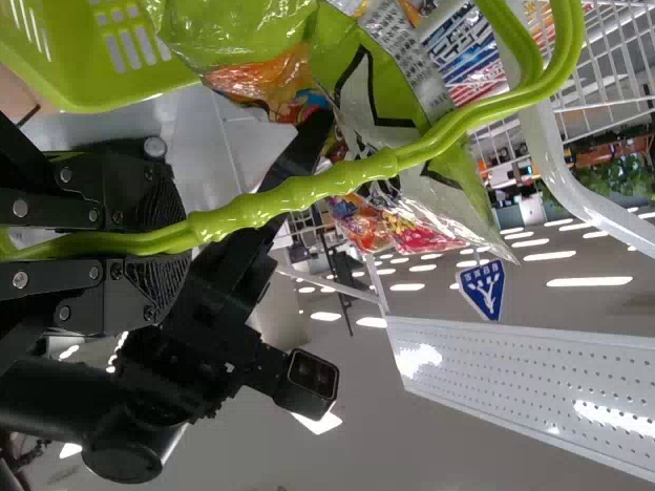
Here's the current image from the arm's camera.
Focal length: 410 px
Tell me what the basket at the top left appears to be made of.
It appears to be made of molded plastic.
is the surface at (x=22, y=402) nearer to camera compared to the surface at (x=149, y=347)
Yes or no?
No
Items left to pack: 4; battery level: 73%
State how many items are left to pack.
4 items
which one closer to camera, the surface at (x=138, y=440) or the basket handles located at (x=318, y=189)? Answer in a sentence.
Comparing the surface at (x=138, y=440) and the basket handles located at (x=318, y=189), the smaller distance from the camera belongs to the basket handles located at (x=318, y=189).
Distance of the surface at (x=35, y=397) relative to the basket handles located at (x=318, y=189)? Answer in a sentence.
The Euclidean distance from the basket handles located at (x=318, y=189) to the surface at (x=35, y=397) measures 34.4 cm.
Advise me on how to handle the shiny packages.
Grip gently and avoid crushing or tearing them.
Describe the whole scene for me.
The view is tilted, showing a black robotic arm and gripper alongside a green basket with a long, ridged handle. Colorful packages sit near white wire racks, and a white perforated panel is at the right. Behind them is a large indoor space with rows of bright lights and a blue sign with white markings.
